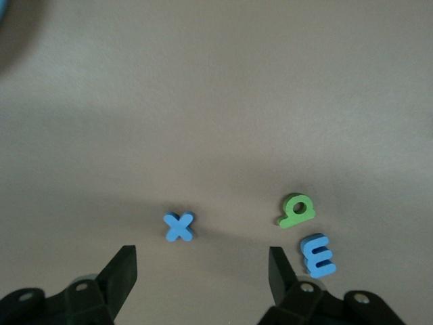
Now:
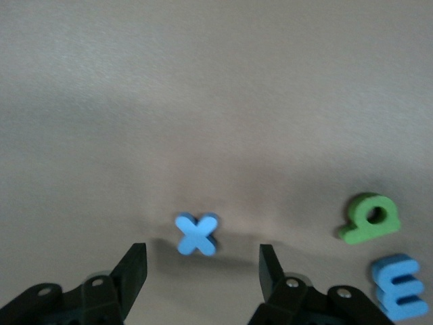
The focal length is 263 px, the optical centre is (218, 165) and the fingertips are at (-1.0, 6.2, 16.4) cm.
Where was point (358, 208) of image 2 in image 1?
[288, 204]
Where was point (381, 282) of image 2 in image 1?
[306, 253]
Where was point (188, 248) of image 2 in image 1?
[173, 237]
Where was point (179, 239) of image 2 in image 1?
[166, 230]
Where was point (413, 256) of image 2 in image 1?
[325, 234]
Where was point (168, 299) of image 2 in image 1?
[158, 274]
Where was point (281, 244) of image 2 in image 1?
[238, 231]
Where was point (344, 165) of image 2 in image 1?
[278, 175]
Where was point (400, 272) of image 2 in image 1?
[317, 245]
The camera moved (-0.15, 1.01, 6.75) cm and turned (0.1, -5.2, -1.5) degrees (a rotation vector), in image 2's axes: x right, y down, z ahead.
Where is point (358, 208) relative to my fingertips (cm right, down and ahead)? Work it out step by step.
Match in image 1: (288, 204)
Lens distortion: small
Corrected for the turn = (288, 204) rotated by (-0.1, 5.2, 1.5) degrees = (313, 208)
Parallax in x = 313 - 358 = -45 px
Pixels from centre = 313 - 218 = 95 px
Depth = (focal length * move right - pixels from centre * move ahead) / parallax = (263 * (-0.15) - 95 * 6.75) / (-45) = (-39.45 - 641.25) / (-45) = -680.7 / (-45) = 15.1 cm
Right of the camera = (x - centre x) * depth / focal length = (358 - 218) * 15.1 / 263 = 8.0 cm
Down from the camera = (y - centre y) * depth / focal length = (208 - 165) * 15.1 / 263 = 2.5 cm
Offset = (right, down, depth) - fingertips = (8.0, 2.5, 15.1) - (-1.0, 6.2, 16.4) = (9.0, -3.7, -1.3) cm
Between the fingers? no
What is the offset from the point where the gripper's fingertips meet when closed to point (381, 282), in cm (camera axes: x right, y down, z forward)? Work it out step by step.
Match in image 1: (306, 253)
Lens distortion: small
Corrected for the turn = (306, 253) rotated by (-0.1, 5.2, 1.5) degrees = (331, 259)
Parallax in x = 331 - 381 = -50 px
Pixels from centre = 331 - 218 = 113 px
Depth = (focal length * move right - pixels from centre * move ahead) / parallax = (263 * (-0.15) - 113 * 6.75) / (-50) = (-39.45 - 762.75) / (-50) = -802.2 / (-50) = 16.0 cm
Right of the camera: about 10.1 cm
Down from the camera: about 7.2 cm
Offset = (right, down, depth) - fingertips = (10.1, 7.2, 16.0) - (-1.0, 6.2, 16.4) = (11.1, 1.0, -0.4) cm
Between the fingers? no
